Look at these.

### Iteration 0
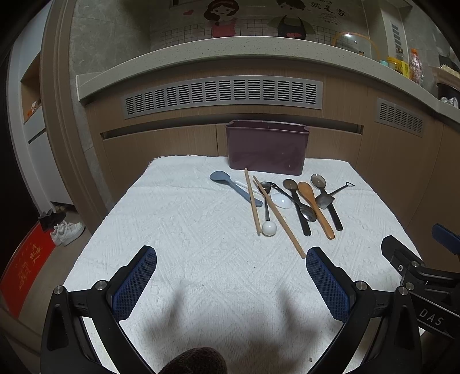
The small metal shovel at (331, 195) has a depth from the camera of 11.9 inches.
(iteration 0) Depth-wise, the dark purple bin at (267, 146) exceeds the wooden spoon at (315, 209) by 3.5 inches.

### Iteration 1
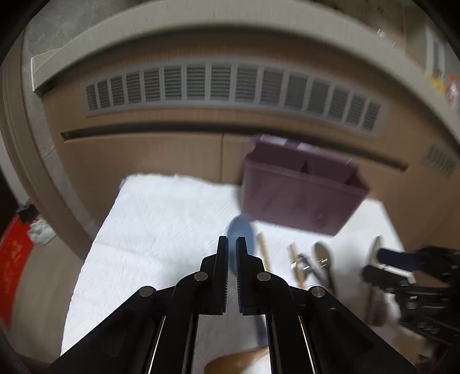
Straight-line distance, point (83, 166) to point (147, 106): 10.5 inches.
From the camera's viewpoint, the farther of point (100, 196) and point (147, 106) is point (100, 196).
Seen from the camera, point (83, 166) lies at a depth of 13.1 inches.
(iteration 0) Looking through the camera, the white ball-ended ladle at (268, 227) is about 9.4 inches away.
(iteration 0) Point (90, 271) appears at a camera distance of 7.1 inches.

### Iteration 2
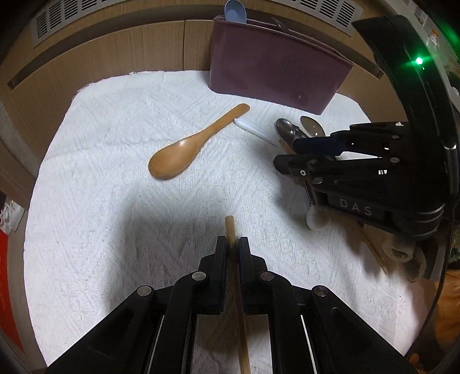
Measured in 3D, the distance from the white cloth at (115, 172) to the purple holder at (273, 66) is 8.1 inches.
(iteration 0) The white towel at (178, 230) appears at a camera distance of 10.2 inches.

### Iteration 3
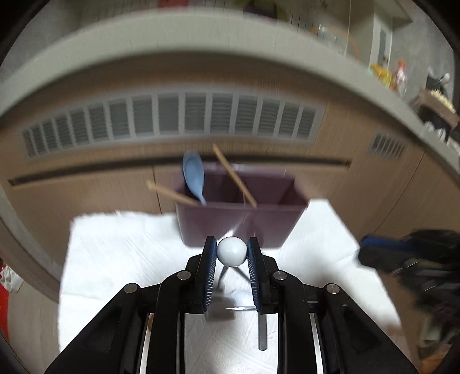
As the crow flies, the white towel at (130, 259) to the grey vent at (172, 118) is 8.9 inches.
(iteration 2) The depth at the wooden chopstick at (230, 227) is 5.1 inches.
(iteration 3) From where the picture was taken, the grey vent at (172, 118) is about 8.8 inches away.

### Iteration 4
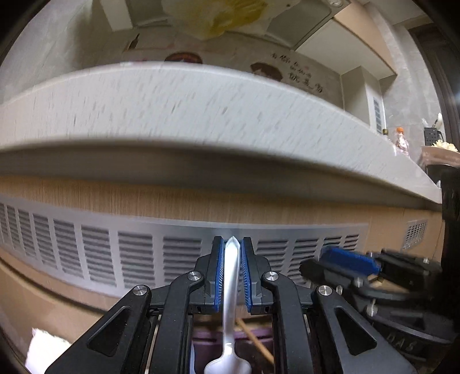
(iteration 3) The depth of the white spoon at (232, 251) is 4.7 inches.
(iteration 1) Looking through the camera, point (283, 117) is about 9.4 inches away.
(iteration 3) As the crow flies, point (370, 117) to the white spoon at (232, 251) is 16.4 inches.
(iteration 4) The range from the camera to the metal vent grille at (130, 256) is 4.5 inches.
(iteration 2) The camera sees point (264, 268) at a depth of 3.4 inches.
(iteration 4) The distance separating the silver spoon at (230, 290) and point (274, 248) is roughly 2.2 inches.
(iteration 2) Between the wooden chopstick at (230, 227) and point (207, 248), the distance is 0.9 inches.
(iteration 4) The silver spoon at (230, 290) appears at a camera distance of 4.0 inches.
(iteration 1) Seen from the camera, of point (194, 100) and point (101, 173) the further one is point (101, 173).
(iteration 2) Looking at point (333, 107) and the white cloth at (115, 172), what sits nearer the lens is the white cloth at (115, 172).
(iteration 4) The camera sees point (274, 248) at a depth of 5.5 inches.
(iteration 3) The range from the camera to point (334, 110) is 10.2 inches.
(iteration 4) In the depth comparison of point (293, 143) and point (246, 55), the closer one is point (293, 143).
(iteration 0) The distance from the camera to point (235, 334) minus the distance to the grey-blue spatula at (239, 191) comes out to -7.8 inches.
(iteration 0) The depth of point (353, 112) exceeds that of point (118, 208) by 2.3 inches.
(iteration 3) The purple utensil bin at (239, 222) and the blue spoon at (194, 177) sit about 3.6 inches from each other.
